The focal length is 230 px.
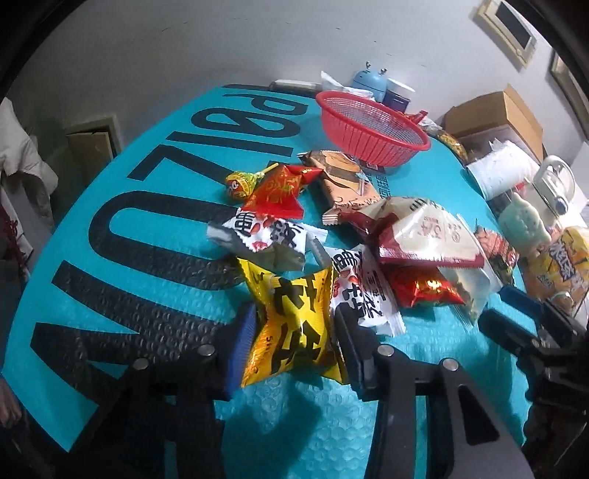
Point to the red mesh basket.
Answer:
(372, 129)

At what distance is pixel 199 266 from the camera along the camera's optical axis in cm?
15.3

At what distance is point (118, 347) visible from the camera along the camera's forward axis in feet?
0.342

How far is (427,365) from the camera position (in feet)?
0.222

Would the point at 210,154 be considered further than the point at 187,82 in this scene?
No

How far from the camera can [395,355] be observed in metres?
0.071

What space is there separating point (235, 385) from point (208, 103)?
16.82 inches

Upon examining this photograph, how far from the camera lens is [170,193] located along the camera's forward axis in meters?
0.189

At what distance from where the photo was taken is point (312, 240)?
0.475ft

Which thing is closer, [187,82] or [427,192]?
[427,192]

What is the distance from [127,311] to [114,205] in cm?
11.4

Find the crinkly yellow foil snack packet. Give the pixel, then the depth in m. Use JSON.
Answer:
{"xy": [295, 324], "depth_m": 0.103}

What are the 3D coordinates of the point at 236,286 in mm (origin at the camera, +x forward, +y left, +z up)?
(151, 39, -25)

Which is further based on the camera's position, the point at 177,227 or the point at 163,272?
the point at 177,227

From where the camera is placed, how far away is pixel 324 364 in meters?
0.105

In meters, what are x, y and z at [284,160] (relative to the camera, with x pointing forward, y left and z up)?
(0.248, 0.010, 0.103)

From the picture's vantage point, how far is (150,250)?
151 millimetres

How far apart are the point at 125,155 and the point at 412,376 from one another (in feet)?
1.099

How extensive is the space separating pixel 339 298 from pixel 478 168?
15.87 inches
